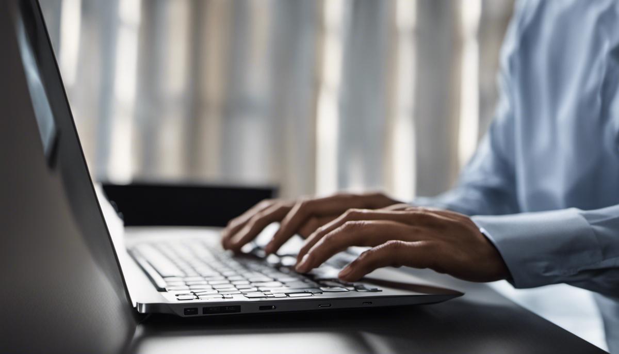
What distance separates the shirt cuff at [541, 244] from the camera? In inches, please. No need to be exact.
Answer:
24 inches
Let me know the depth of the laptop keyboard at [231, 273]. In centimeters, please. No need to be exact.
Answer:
61 centimeters
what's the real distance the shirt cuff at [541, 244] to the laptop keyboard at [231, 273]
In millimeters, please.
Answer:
230 millimeters
